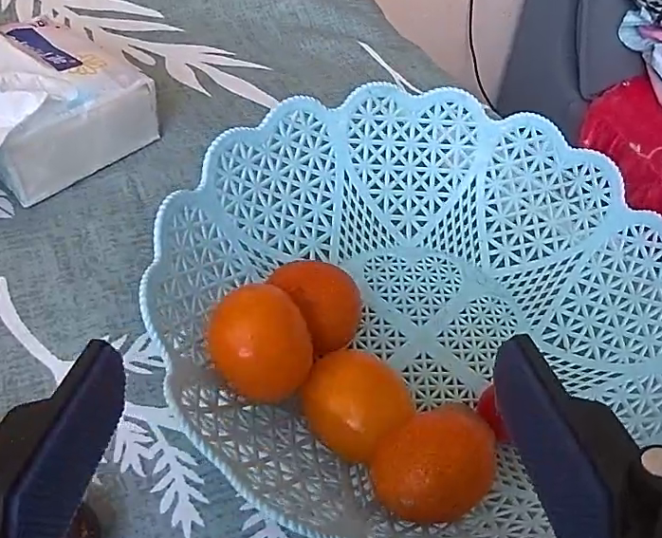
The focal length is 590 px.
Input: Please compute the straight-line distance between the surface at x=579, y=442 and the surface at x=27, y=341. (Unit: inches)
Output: 8.5
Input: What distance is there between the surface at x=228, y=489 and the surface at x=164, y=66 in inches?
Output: 11.1
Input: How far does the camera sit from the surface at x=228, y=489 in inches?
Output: 7.8
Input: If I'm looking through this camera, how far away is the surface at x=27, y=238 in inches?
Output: 9.9
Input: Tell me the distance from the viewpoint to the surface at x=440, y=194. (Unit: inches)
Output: 11.2
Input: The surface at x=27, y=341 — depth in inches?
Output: 8.7
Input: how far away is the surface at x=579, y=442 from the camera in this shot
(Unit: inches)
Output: 3.2
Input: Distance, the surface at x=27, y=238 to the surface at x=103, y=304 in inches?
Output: 2.2
